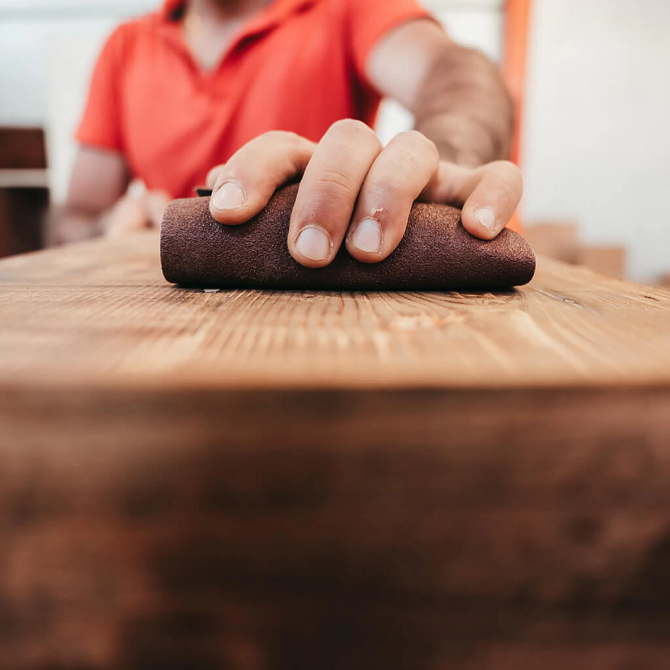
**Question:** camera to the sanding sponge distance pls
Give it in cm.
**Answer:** 22.5 cm

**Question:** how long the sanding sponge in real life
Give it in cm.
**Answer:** 12.3 cm

